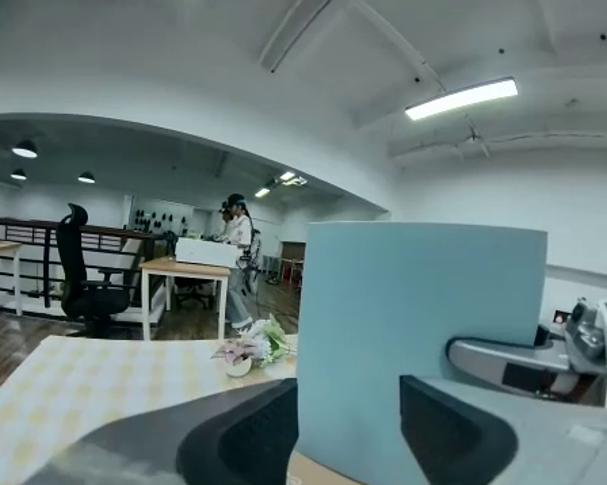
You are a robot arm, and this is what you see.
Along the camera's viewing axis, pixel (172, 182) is 5.85 meters out.
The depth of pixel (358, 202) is 4.57 meters.
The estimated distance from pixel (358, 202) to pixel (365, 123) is 1.93 meters.
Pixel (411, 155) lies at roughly 3.16 meters from the camera.
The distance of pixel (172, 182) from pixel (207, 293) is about 4.40 meters.
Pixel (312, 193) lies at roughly 6.35 meters from the camera.
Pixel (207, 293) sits 3.21 meters from the camera.
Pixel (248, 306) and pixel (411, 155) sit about 3.79 meters from each other.
